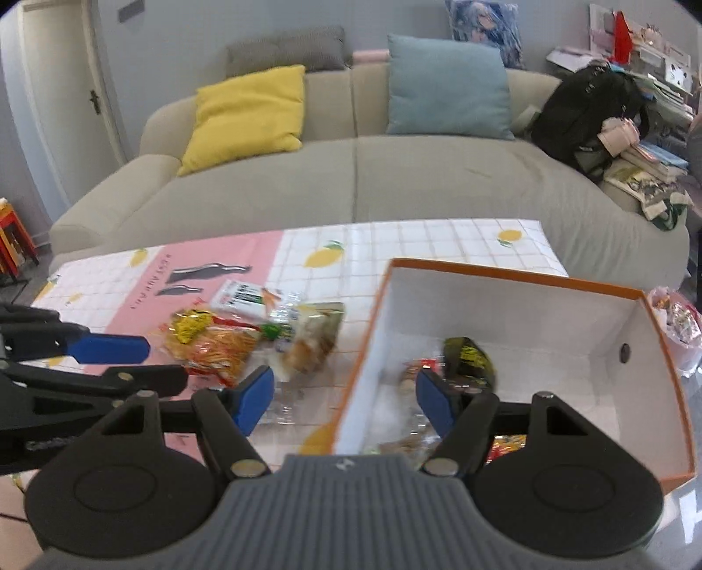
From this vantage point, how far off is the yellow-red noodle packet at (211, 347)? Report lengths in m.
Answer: 0.354 m.
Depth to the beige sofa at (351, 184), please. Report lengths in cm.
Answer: 77.8 cm.
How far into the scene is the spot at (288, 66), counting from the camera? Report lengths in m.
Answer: 1.031 m.
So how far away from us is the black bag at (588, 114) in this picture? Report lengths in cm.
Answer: 67.0 cm.
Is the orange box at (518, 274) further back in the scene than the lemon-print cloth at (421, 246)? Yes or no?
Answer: No.
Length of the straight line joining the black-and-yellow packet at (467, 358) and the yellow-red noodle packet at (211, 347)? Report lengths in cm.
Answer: 28.5 cm.
